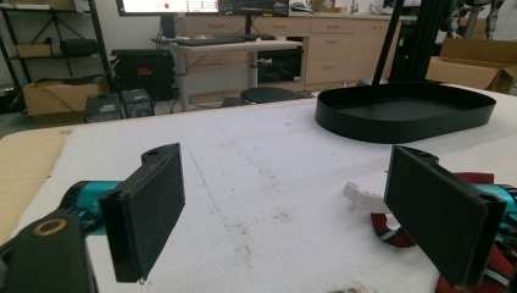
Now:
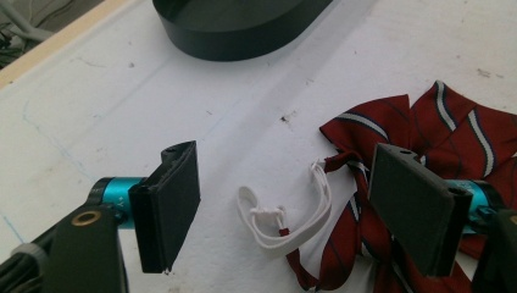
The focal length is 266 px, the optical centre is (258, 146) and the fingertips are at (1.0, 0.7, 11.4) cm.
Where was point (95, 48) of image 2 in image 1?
[268, 112]
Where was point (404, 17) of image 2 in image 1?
[499, 157]
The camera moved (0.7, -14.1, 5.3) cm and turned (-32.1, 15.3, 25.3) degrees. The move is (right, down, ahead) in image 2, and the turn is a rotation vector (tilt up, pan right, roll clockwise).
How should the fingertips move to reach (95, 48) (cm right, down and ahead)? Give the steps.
Match in image 1: (268, 112)
Lens distortion: small
Corrected for the turn = (268, 112) rotated by (32.1, -15.3, -25.3) degrees = (127, -55)
Shift in y = -55 − 48 = -103 px
Pixels from centre = -55 − 146 = -201 px
Depth = (focal length × move down − pixels from centre × move ahead) ÷ shift = (266 × (-14.1) − (-201) × 5.3) ÷ (-103) = (-3750.6 − (-1065.3)) ÷ (-103) = -2685.3 ÷ (-103) = 26.1 cm
Right of the camera ≈ -16.2 cm
Down from the camera ≈ -9.7 cm
Offset = (right, down, depth) − fingertips = (-16.2, -9.7, 26.1) − (1.0, 0.7, 11.4) = (-17.2, -10.4, 14.7) cm
If I closed now, would that point be between the fingertips? no
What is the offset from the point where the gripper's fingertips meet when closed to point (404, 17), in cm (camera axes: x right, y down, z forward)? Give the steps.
Match in image 1: (499, 157)
Lens distortion: small
Corrected for the turn = (499, 157) rotated by (32.1, -15.3, -25.3) degrees = (382, -91)
Shift in y = -91 − 17 = -108 px
Pixels from centre = -91 − 146 = -237 px
Depth = (focal length × move down − pixels from centre × move ahead) ÷ shift = (266 × (-14.1) − (-237) × 5.3) ÷ (-108) = (-3750.6 − (-1256.1)) ÷ (-108) = -2494.5 ÷ (-108) = 23.1 cm
Right of the camera ≈ 12.8 cm
Down from the camera ≈ -11.3 cm
Offset = (right, down, depth) − fingertips = (12.8, -11.3, 23.1) − (1.0, 0.7, 11.4) = (11.8, -12.0, 11.7) cm
If I closed now, would that point be between the fingertips? no
